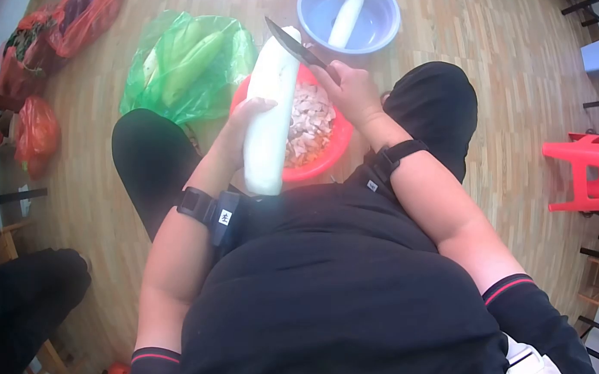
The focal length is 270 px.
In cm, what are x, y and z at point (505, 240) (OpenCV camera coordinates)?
(85.0, 24.5, 85.5)

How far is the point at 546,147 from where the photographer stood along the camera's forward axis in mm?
812

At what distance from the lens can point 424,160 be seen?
12.38 inches

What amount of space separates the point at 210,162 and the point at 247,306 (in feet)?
0.687

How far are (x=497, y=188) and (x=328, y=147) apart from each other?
68.9 cm

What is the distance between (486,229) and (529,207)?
0.975 m

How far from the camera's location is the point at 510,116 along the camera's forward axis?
78.7cm

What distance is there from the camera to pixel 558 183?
2.759 ft

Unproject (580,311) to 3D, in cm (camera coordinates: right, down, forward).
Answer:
(206.3, 107.0, 97.8)

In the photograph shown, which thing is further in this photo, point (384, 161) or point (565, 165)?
point (565, 165)

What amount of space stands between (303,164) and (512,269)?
1.929 feet

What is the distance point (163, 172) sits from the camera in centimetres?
40.9

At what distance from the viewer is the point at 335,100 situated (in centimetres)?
36.4

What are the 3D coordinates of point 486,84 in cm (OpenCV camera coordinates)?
(69.6, -39.6, 77.3)

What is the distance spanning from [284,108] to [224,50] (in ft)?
1.594

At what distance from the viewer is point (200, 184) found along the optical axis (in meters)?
0.330

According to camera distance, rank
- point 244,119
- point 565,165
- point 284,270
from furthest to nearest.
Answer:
point 565,165
point 244,119
point 284,270

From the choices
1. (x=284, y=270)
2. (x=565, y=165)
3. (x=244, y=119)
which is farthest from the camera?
(x=565, y=165)

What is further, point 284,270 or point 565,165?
point 565,165

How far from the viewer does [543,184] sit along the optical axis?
0.829m

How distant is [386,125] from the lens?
0.348m

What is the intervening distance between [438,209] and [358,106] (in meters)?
0.180
